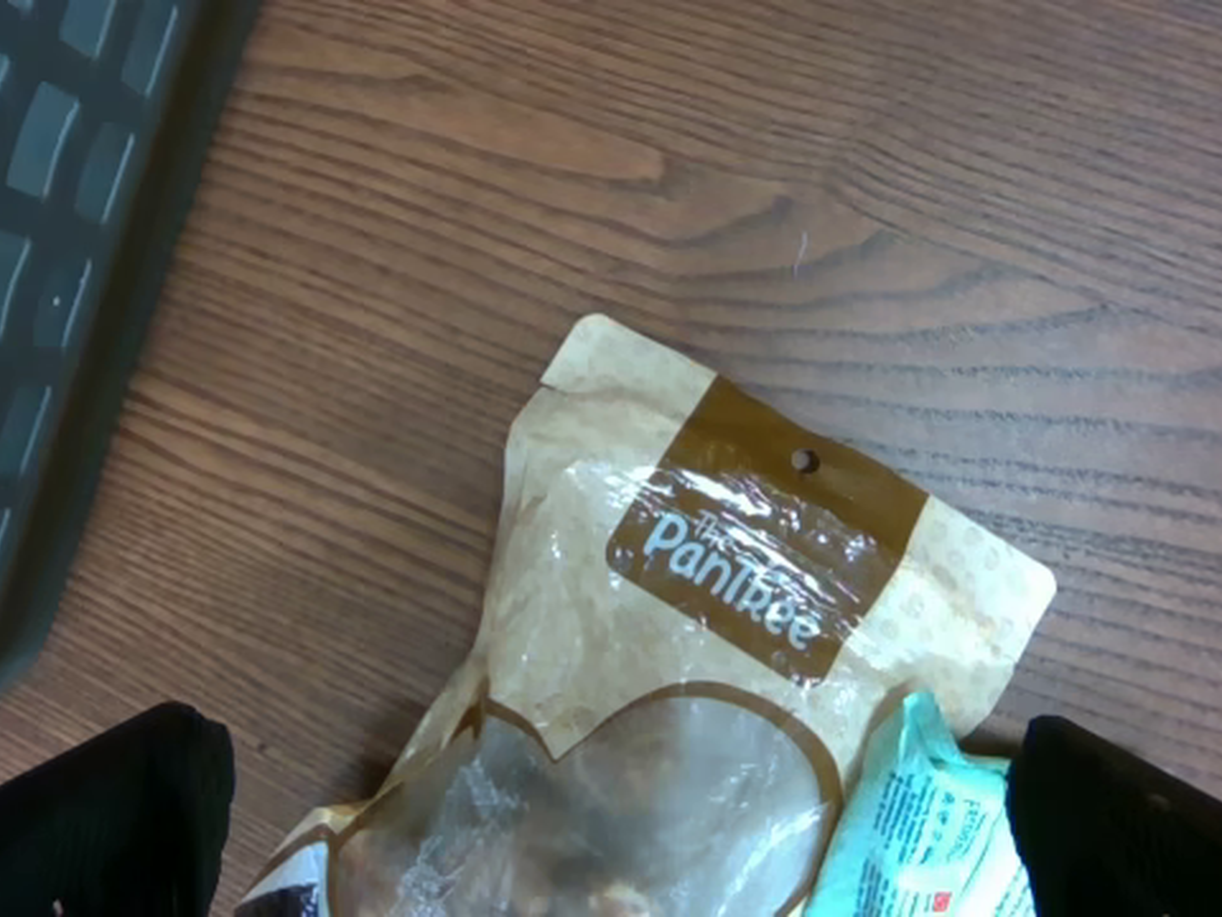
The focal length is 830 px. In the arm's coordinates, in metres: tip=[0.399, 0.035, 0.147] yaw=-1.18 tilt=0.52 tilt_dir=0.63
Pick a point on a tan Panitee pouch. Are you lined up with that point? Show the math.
Tan Panitee pouch: at (742, 587)
Going straight down, the gripper lands at: (670, 607)
Offset right in the image ≈ 0.019 m
Offset up in the image ≈ 0.005 m
Image right, in the arm's axes = (cos(yaw), sin(yaw)) = (cos(-1.18), sin(-1.18)) = (0.381, -0.925)
Image up, in the arm's axes = (-sin(yaw), cos(yaw)) = (0.925, 0.381)
Move = offset right × image right + offset up × image up = 0.019 × (0.381, -0.925) + 0.005 × (0.925, 0.381) = (0.012, -0.016) m
Goal = tip + move = (0.399, 0.035) + (0.012, -0.016) = (0.411, 0.019) m
Length of the move = √(0.012² + (-0.016)²) = 0.02000 m
Lined up (within 0.02 m)? 0.02000 ≥ 0.02, so no
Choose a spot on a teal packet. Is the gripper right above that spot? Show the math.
Teal packet: at (922, 857)
Going straight down, the gripper lands at: (670, 607)
Offset right in the image ≈ 0.064 m
Offset up in the image ≈ -0.060 m
Image right, in the arm's axes = (cos(yaw), sin(yaw)) = (cos(-1.18), sin(-1.18)) = (0.381, -0.925)
Image up, in the arm's axes = (-sin(yaw), cos(yaw)) = (0.925, 0.381)
Move = offset right × image right + offset up × image up = 0.064 × (0.381, -0.925) + (-0.060) × (0.925, 0.381) = (-0.031, -0.082) m
Goal = tip + move = (0.399, 0.035) + (-0.031, -0.082) = (0.368, -0.047) m
Length of the move = √((-0.031)² + (-0.082)²) = 0.088 m
Lined up (within 0.02 m)? 0.088 ≥ 0.02, so no
